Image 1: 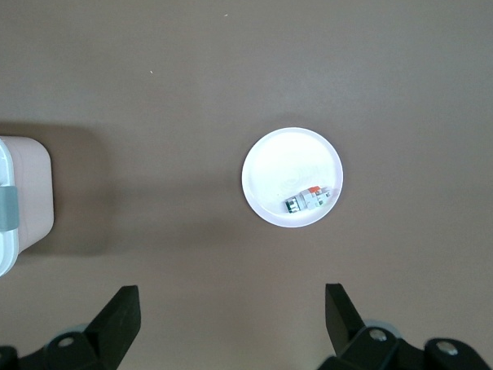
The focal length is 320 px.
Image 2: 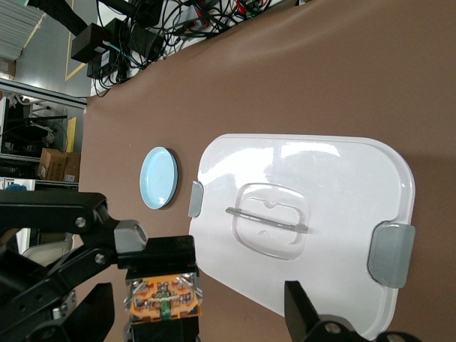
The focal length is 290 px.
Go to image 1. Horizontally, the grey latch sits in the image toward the left.
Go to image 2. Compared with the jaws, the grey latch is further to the right in the image.
